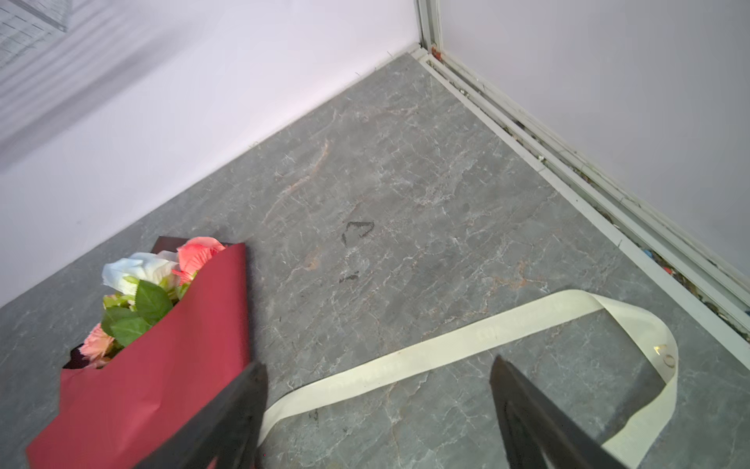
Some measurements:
Operator: What lateral offset separates the cream ribbon from the gripper's fingertips? Use a full sentence.
Robot: Relative to the jaws, the side-to-side position of the cream ribbon is 178 mm to the right.
Operator: What's the along-axis gap between the gripper tips and the cream ribbon? Use a full sentence.
Robot: The approach depth from the fingertips to the cream ribbon is about 132 mm.
